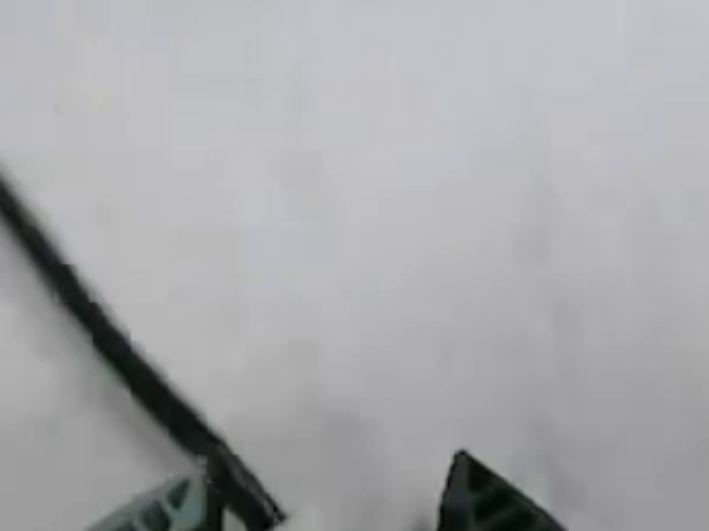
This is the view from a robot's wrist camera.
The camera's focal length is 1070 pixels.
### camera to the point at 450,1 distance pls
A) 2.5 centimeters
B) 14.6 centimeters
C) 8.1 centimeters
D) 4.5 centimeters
B)

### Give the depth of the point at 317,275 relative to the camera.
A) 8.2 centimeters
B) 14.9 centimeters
B)

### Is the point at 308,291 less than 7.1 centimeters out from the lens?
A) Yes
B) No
B)

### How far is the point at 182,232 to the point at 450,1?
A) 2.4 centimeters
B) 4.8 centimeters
B)

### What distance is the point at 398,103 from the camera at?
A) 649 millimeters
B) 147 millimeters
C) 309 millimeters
B)

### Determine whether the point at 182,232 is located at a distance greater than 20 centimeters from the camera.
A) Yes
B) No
B)

